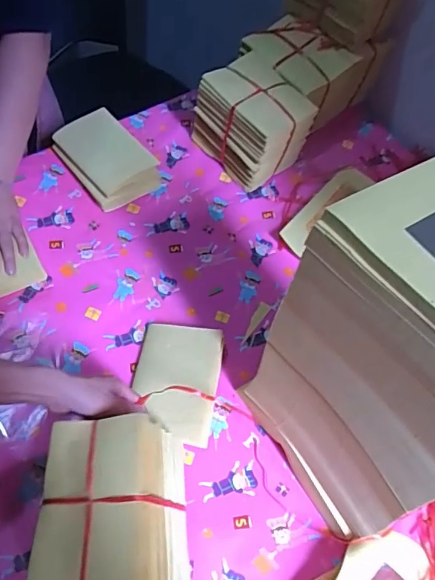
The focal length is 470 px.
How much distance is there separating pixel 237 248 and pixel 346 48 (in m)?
0.38

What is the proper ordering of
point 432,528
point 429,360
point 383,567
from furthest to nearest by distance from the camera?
point 432,528 → point 383,567 → point 429,360

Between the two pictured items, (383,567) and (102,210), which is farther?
(102,210)

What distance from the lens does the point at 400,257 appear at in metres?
0.37

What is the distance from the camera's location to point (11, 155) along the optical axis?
65.7 centimetres

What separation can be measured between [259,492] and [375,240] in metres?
0.39

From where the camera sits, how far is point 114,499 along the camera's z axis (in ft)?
1.41

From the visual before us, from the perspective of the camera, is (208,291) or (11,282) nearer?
(11,282)

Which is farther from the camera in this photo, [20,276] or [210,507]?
[20,276]

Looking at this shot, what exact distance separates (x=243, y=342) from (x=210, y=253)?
0.539 ft

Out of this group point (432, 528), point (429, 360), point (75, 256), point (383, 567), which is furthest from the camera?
point (75, 256)

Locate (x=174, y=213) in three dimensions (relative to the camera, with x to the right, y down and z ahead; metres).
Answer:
(-0.075, -0.127, 0.805)

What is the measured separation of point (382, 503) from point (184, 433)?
9.46 inches

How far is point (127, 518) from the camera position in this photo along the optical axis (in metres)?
0.42

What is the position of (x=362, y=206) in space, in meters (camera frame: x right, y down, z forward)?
(0.112, -0.064, 0.390)

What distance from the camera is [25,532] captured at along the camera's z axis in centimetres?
53.1

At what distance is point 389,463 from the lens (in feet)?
1.52

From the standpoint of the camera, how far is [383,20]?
843mm

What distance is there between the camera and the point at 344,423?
0.49 metres

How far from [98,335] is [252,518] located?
1.073 ft

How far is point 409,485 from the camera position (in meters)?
0.45

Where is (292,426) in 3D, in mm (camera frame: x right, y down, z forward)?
(93, 171, 588)

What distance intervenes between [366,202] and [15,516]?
523 mm
